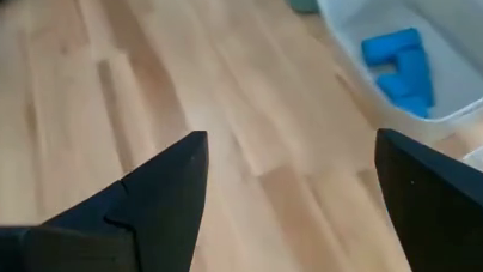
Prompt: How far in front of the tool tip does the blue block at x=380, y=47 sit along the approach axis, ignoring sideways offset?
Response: To be level with the blue block at x=380, y=47, the gripper must still advance 32.8 centimetres.

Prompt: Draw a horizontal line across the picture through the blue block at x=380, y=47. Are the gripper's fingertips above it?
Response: No.

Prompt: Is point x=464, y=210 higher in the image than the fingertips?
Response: No.

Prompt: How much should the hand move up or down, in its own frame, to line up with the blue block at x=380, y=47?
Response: The gripper's vertical error to the blue block at x=380, y=47, expressed in its own frame, is 6.5 centimetres down.

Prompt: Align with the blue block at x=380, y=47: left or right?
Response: To center on the blue block at x=380, y=47, the arm must translate right.

